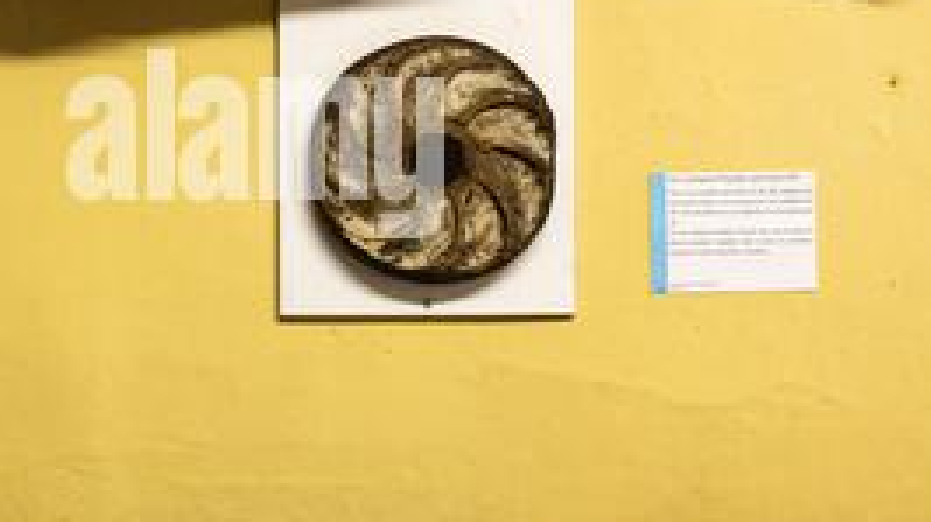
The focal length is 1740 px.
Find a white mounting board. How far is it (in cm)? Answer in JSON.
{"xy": [418, 5], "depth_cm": 126.2}
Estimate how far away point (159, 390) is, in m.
1.269
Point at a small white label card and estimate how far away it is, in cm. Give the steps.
Pixel: (733, 232)
Opposite edges: (652, 232), (817, 232)
Apparent span = 817 − 652 = 165 px
Real span ≈ 12.0 cm
Depth = focal length × real span / apparent span = 1740 × 12.0 / 165 = 126.5 cm
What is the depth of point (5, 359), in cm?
126.8
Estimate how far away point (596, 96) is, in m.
1.271
